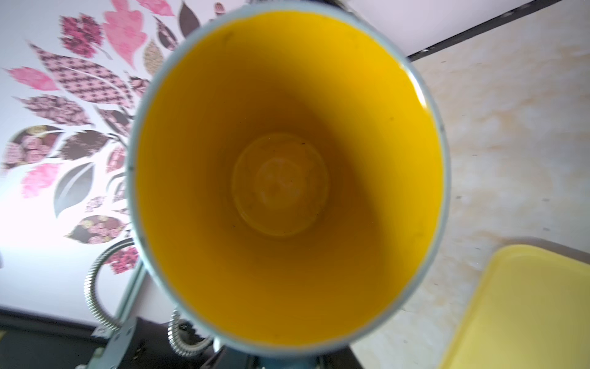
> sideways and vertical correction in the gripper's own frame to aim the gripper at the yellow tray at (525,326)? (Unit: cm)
right 26.3 cm and down 15.1 cm
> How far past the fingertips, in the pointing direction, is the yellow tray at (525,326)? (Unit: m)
0.068 m
